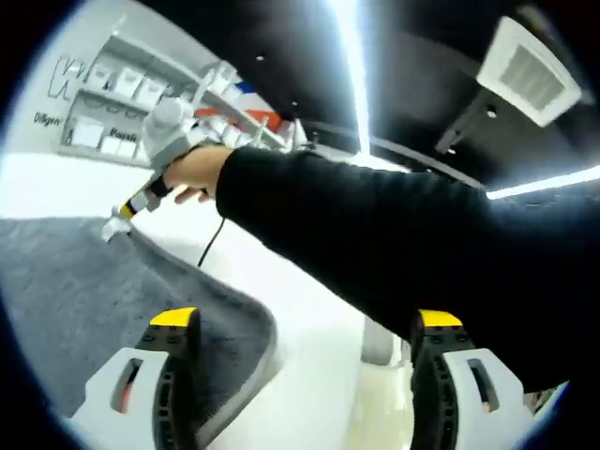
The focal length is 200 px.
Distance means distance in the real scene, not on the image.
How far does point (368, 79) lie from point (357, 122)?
148.1 centimetres

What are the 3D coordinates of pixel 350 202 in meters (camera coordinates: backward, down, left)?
(-0.130, -0.014, -0.031)

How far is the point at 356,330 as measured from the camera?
22.6 centimetres

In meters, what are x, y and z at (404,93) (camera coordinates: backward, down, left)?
(-2.285, -2.027, -1.566)

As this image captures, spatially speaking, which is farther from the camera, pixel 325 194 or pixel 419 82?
pixel 419 82

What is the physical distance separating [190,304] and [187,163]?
15.4 centimetres

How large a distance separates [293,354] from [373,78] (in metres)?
3.312

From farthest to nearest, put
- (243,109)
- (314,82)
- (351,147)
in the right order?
(351,147) > (243,109) > (314,82)

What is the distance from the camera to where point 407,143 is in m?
3.929

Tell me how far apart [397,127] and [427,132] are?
65.9 cm

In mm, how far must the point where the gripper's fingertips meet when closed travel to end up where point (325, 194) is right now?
75

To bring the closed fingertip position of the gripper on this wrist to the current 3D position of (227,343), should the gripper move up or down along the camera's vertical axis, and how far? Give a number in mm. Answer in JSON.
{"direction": "down", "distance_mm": 44}

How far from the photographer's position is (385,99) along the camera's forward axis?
106.02 inches

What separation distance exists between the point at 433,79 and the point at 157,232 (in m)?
3.061

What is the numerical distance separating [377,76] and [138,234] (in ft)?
10.633

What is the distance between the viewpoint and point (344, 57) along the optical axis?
1.983m

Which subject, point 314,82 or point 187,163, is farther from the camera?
point 314,82

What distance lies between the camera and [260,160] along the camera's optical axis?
0.163 metres

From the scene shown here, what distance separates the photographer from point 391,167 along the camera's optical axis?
5390 mm

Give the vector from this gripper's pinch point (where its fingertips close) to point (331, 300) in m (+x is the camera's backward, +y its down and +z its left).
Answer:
(-0.168, 0.068, -0.046)

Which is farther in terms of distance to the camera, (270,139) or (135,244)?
(270,139)

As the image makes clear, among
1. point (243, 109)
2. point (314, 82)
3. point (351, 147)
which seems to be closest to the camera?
point (314, 82)

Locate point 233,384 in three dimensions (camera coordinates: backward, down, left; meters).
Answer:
(-0.099, 0.113, 0.049)

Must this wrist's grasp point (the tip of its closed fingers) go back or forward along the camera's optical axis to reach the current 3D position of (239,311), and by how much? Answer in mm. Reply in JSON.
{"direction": "forward", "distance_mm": 37}

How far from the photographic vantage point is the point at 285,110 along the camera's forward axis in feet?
13.738

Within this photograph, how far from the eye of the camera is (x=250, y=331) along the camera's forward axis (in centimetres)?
14.4

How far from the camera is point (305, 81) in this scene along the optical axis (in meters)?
2.832
